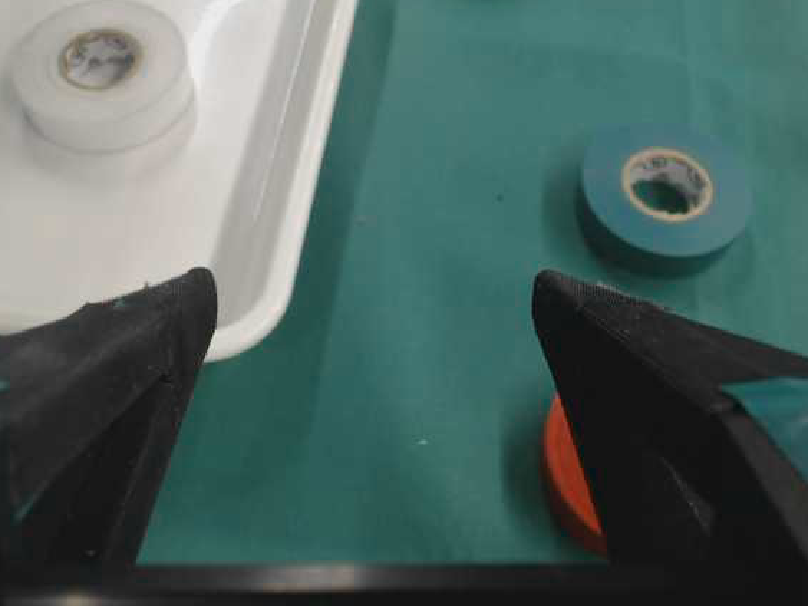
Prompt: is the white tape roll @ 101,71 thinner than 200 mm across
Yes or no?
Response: Yes.

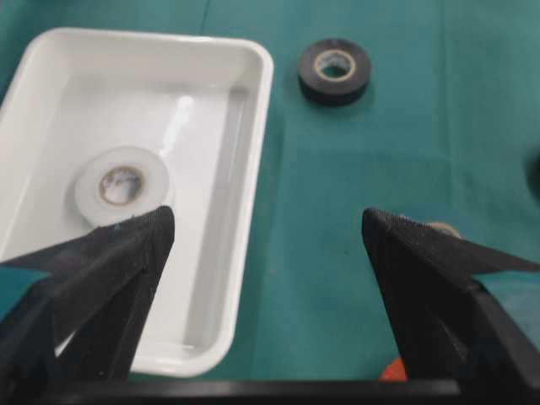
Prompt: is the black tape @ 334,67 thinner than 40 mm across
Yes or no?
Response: No.

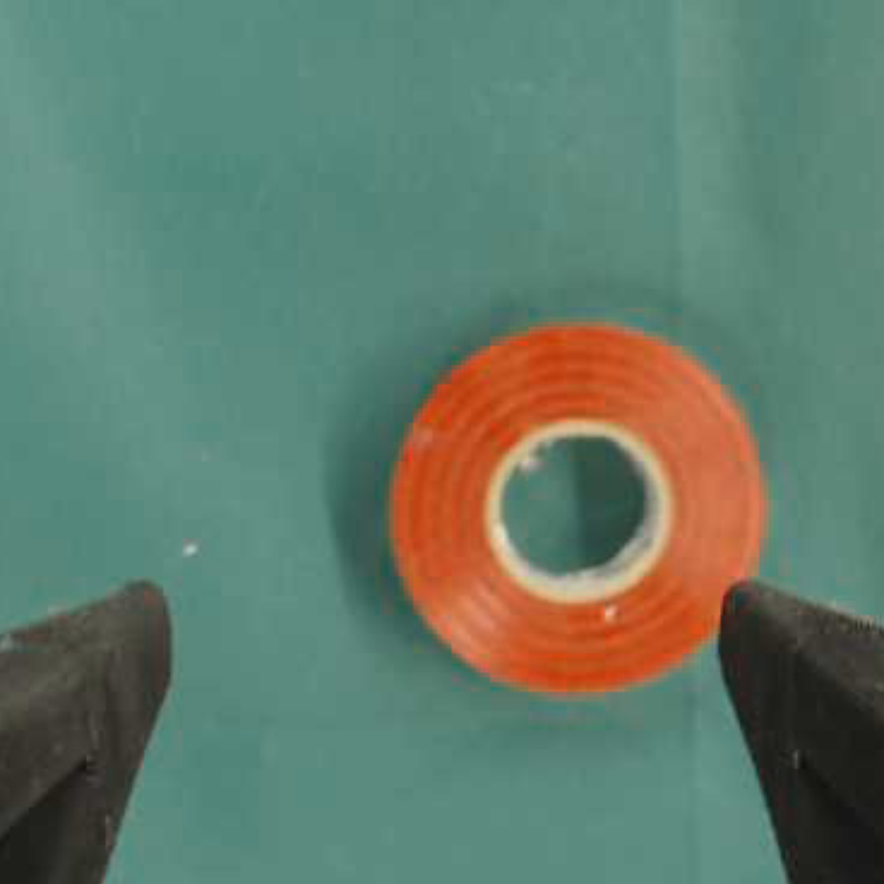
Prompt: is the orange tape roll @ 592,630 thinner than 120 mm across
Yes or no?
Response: Yes.

